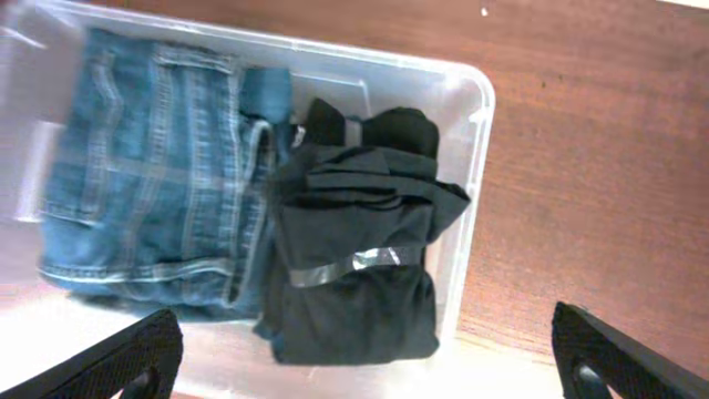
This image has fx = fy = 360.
Operator: What side-to-side motion aligns the claw with the pale grey strip at <360, 261>?
Robot: Looks like 6 millimetres to the right.
Operator: Project the fingertip-to-pale grey strip at <360, 261> vector onto the approach axis: how long is it?
Robot: The pale grey strip at <360, 261>: 145 millimetres.
